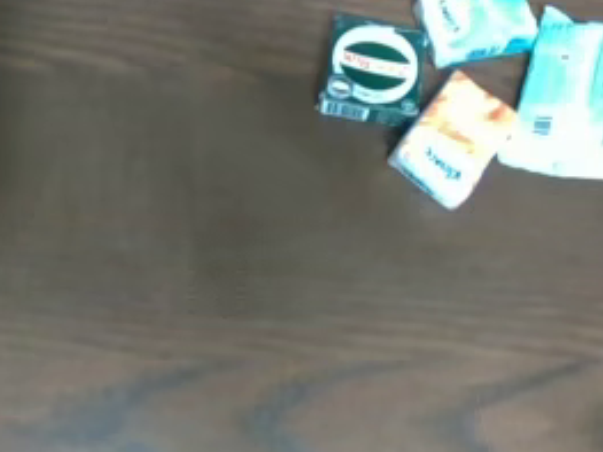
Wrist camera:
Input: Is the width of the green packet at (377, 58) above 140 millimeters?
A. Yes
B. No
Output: B
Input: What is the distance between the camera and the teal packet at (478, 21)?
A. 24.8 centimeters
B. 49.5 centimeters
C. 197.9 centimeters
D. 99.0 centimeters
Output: B
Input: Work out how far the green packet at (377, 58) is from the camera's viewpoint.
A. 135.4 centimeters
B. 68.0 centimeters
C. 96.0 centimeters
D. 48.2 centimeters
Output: D
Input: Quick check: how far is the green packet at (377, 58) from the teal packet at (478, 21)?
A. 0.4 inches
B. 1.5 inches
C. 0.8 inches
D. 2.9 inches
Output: D
